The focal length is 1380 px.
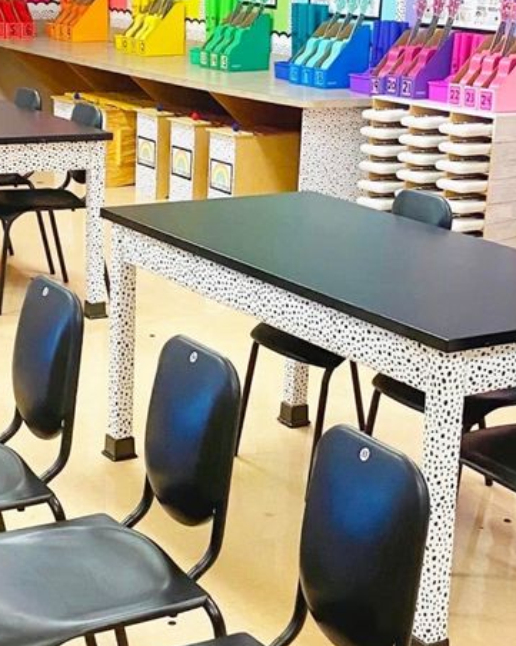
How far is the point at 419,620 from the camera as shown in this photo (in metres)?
3.08

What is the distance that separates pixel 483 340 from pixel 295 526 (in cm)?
115

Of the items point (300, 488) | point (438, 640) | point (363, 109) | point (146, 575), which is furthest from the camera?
point (363, 109)

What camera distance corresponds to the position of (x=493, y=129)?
6.51 metres

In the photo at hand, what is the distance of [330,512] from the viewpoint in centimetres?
224

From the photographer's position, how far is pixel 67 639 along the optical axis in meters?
2.25

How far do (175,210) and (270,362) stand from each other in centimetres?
136

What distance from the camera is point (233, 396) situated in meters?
2.48

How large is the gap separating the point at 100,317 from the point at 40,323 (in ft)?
9.11

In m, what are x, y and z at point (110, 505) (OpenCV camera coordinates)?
(-0.41, 0.51, 3.87)

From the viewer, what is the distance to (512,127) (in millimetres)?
6551

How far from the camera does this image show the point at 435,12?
7316 mm

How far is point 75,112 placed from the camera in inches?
244

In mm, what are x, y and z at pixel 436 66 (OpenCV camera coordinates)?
(909, -1307, 7037)

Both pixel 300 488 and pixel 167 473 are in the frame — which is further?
pixel 300 488

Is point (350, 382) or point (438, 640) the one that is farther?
point (350, 382)

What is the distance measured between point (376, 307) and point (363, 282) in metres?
0.26

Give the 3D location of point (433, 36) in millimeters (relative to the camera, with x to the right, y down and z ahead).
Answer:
(919, -1500, 7227)

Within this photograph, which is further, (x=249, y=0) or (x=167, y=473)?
(x=249, y=0)

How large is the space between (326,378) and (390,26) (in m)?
3.98

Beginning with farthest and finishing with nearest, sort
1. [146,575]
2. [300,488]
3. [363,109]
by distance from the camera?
[363,109]
[300,488]
[146,575]

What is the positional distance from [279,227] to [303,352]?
0.36 meters

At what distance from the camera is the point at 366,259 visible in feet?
11.7
